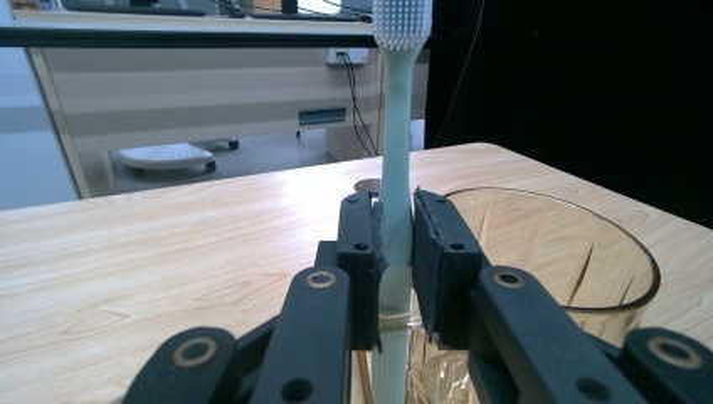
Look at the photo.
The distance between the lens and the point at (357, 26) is 1.373 m.
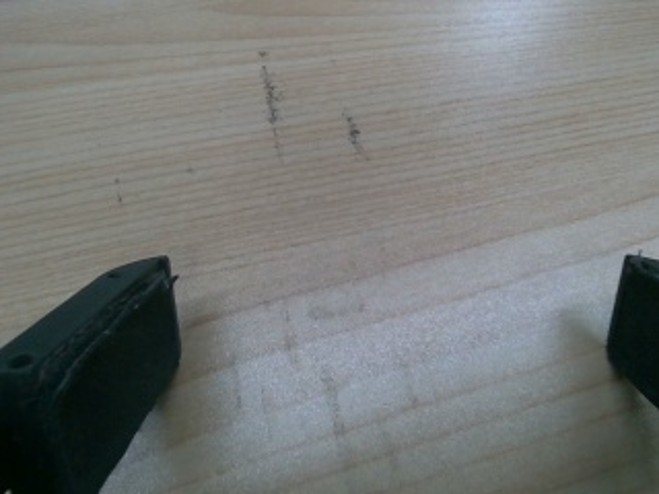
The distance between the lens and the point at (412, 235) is 0.110 m.
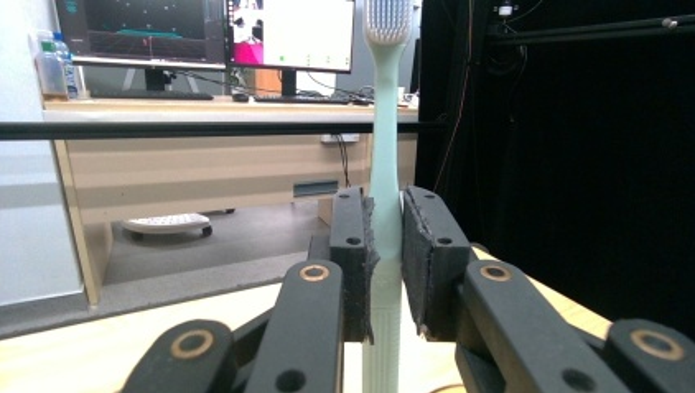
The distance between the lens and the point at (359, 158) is 1.619 m.
